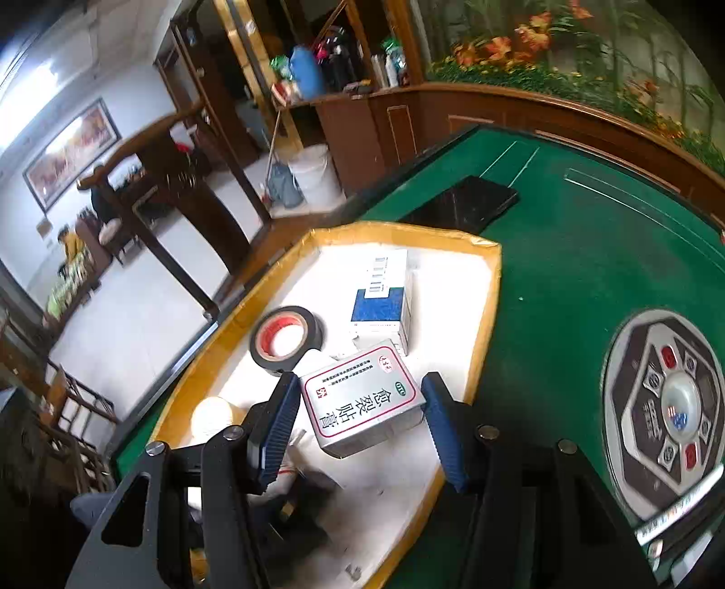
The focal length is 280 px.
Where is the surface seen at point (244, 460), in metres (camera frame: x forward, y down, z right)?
(0.068, 0.046, -0.035)

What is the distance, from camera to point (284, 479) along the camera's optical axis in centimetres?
12.8

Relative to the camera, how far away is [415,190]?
0.329 meters

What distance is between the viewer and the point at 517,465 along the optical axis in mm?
57

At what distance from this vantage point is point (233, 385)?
0.690 feet

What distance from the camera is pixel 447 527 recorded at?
0.118 metres

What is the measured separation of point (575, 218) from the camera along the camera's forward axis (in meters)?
0.238

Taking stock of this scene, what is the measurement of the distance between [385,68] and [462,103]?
1.390 feet

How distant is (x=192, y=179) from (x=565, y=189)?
81.5 cm

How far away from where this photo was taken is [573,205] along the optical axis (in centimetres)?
25.1

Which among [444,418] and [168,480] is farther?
[444,418]

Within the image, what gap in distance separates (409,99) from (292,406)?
1.395 m

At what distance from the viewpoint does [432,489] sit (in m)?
0.100

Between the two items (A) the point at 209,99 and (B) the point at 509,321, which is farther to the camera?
(A) the point at 209,99

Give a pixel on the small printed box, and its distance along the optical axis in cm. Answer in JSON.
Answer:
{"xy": [363, 399], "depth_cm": 10.7}

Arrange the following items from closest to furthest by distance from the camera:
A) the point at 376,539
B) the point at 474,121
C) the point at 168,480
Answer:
the point at 168,480 < the point at 376,539 < the point at 474,121

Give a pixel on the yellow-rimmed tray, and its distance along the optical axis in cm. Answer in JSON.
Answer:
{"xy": [492, 290], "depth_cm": 16.2}

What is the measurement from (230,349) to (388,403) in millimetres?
163

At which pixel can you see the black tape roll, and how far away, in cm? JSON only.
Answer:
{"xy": [286, 340], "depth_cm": 21.9}

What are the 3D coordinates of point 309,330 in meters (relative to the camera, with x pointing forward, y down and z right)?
(0.210, 0.019, -0.040)
